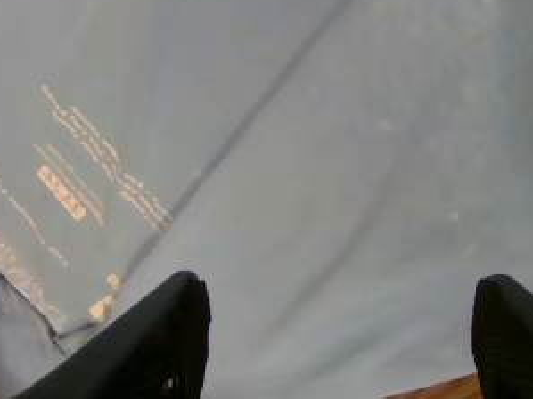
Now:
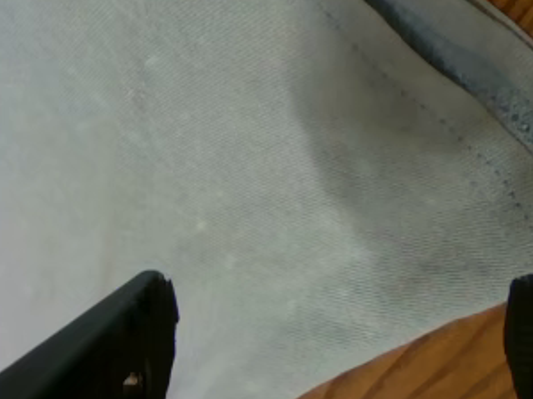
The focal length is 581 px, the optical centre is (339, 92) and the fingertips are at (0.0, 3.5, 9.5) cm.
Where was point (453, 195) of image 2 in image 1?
out of view
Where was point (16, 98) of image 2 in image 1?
[339, 97]
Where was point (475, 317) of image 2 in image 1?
out of view
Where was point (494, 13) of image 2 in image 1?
out of view
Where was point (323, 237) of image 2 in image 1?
out of view
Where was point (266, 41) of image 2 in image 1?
out of view
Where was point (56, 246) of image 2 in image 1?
[315, 209]
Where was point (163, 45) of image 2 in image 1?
[483, 85]
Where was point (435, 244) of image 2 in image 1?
out of view
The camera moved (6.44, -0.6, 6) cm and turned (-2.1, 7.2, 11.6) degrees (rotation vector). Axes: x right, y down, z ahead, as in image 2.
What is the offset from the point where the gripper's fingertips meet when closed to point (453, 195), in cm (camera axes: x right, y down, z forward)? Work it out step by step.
Same point in image 1: out of view, so can't triangulate
Depth by eye ≈ 13.5 cm
Right of the camera = (x - centre x) * depth / focal length = (453 - 339) * 13.5 / 581 = 2.6 cm
Down from the camera = (y - centre y) * depth / focal length = (195 - 92) * 13.5 / 581 = 2.4 cm
From the fingertips = (right, down, depth) - fingertips = (2.6, 2.4, 13.5) - (0.0, 3.5, 9.5) = (2.6, -1.1, 4.0) cm
Is that point where the fingertips would close? no
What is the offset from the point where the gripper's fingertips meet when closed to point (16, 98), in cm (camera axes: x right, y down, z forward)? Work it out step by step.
Same point in image 1: (339, 97)
Lens distortion: small
Corrected for the turn = (339, 97) rotated by (2.1, -7.2, -11.6) degrees = (265, 83)
Disparity in x = 265 - 16 = 249 px
Pixels from centre = 265 - 339 = -74 px
Depth = (focal length * move right - pixels from centre * move ahead) / disparity = (581 * 6.44 - (-74) * 6) / 249 = (3741.64 - (-444)) / 249 = 4185.64 / 249 = 16.8 cm
Right of the camera = (x - centre x) * depth / focal length = (16 - 339) * 16.8 / 581 = -9.3 cm
Down from the camera = (y - centre y) * depth / focal length = (98 - 92) * 16.8 / 581 = 0.2 cm
From the fingertips = (right, down, depth) - fingertips = (-9.3, 0.2, 16.8) - (0.0, 3.5, 9.5) = (-9.3, -3.3, 7.3) cm
Is that point where the fingertips would close? no
